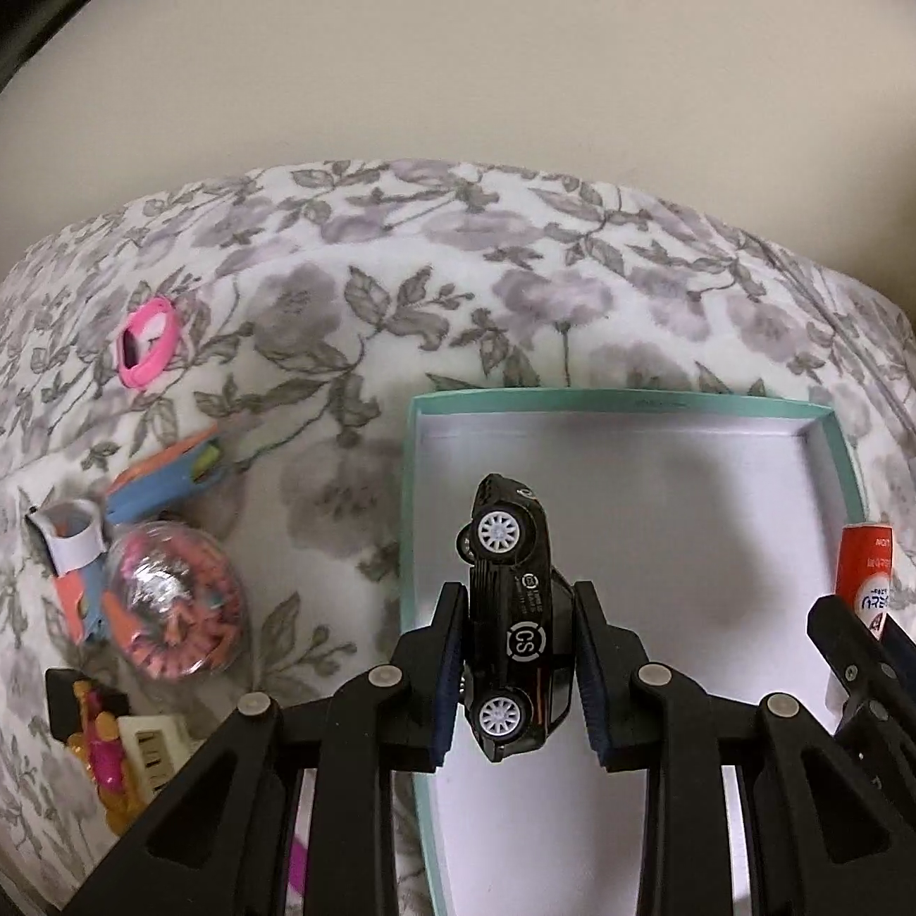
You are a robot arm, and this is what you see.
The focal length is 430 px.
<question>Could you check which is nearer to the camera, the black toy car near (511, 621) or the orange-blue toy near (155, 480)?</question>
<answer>black toy car</answer>
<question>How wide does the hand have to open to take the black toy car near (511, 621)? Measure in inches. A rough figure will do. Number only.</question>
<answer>1</answer>
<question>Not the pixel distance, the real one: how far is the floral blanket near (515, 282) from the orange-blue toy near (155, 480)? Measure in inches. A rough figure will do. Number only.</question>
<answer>9</answer>
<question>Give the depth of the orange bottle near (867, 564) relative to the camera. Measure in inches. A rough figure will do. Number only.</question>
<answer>5</answer>
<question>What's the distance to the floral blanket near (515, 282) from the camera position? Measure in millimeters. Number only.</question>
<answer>238</answer>
